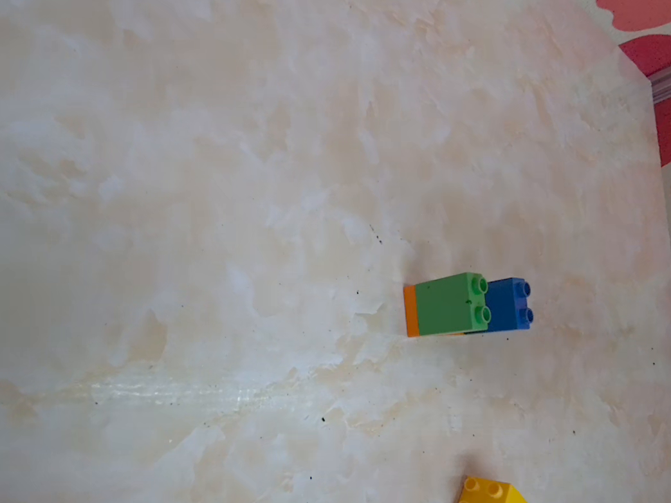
Poking the green lego brick at (450, 298) so it moves away from the image's vertical centre line: right or left side?
Left.
Using clock directions with 12 straight ahead, is the green lego brick at (450, 298) nearer 3 o'clock or 9 o'clock for someone in front of the camera facing it?
9 o'clock.
